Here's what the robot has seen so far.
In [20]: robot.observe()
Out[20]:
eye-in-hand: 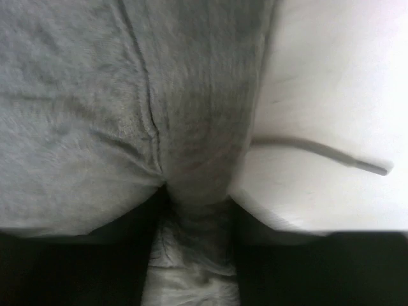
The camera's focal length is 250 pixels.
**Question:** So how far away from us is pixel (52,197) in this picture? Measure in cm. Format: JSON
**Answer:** {"result_cm": 15.5}

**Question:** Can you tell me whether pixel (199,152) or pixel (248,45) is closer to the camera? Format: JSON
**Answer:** {"result": "pixel (248,45)"}

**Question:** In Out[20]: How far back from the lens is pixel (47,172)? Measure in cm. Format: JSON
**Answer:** {"result_cm": 14.1}

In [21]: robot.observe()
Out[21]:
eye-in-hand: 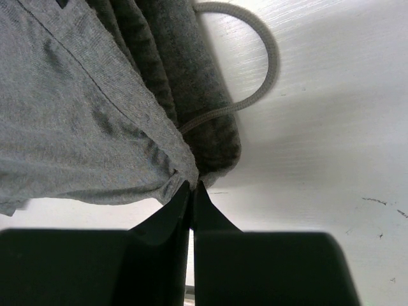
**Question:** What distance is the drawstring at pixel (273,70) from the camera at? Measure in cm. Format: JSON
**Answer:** {"result_cm": 14.2}

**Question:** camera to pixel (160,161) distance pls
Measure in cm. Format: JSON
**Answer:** {"result_cm": 18.5}

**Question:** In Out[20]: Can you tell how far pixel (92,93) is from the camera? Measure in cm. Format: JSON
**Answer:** {"result_cm": 11.1}

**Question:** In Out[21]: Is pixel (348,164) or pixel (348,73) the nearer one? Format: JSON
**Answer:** {"result": "pixel (348,73)"}

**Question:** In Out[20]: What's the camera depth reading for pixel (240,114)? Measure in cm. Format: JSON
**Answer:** {"result_cm": 11.3}

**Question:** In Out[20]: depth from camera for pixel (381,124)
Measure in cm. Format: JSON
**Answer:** {"result_cm": 11.9}

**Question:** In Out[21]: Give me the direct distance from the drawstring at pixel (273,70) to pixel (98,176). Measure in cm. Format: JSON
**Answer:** {"result_cm": 16.1}

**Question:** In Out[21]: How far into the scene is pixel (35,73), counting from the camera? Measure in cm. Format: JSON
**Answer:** {"result_cm": 17.2}

